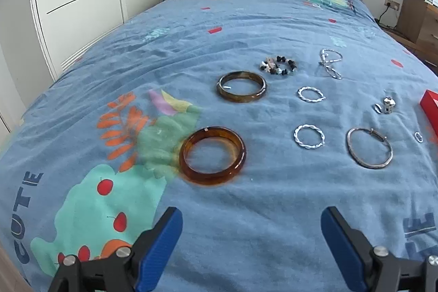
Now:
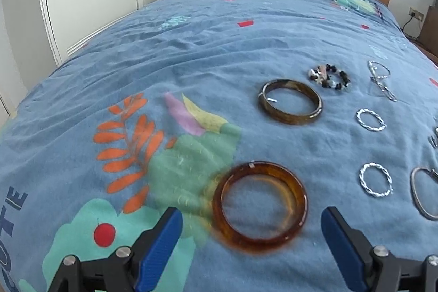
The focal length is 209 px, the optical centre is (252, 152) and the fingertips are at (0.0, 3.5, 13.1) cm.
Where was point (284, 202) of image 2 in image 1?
[229, 153]
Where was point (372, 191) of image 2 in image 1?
[304, 144]
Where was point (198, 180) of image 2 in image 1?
[170, 142]
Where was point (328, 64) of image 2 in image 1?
[279, 56]
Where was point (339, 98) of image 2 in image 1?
[284, 80]
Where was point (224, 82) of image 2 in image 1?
[193, 78]
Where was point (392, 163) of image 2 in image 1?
[326, 124]
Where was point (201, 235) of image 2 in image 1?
[170, 175]
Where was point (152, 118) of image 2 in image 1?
[140, 108]
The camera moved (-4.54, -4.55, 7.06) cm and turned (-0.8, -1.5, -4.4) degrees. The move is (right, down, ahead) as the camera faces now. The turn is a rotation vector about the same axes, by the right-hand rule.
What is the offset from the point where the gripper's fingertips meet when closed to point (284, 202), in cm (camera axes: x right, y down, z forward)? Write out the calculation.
Match in image 1: (229, 153)
Lens distortion: small
With the camera's turn undone = (229, 153) rotated by (0.8, 1.5, 4.4) degrees = (235, 149)
Parallax in y = 149 - 202 = -53 px
Pixels from centre = 149 - 152 = -3 px
Depth = (focal length × move down - pixels from centre × move ahead) / parallax = (209 × (-4.55) - (-3) × 7.06) / (-53) = (-950.95 - (-21.18)) / (-53) = -929.77 / (-53) = 17.5 cm
Right of the camera ≈ 2.7 cm
Down from the camera ≈ 4.4 cm
Offset = (right, down, depth) - fingertips = (2.7, 4.4, 17.5) - (0.0, 3.5, 13.1) = (2.7, 0.9, 4.4) cm
Is that point where the fingertips would close? no
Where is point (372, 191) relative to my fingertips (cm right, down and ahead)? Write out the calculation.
Match in image 1: (304, 144)
Lens distortion: too large to triangulate
Depth by eye ≈ 17.5 cm
Right of the camera ≈ 11.6 cm
Down from the camera ≈ 3.8 cm
Offset = (right, down, depth) - fingertips = (11.6, 3.8, 17.5) - (0.0, 3.5, 13.1) = (11.6, 0.3, 4.4) cm
Is that point where the fingertips would close? no
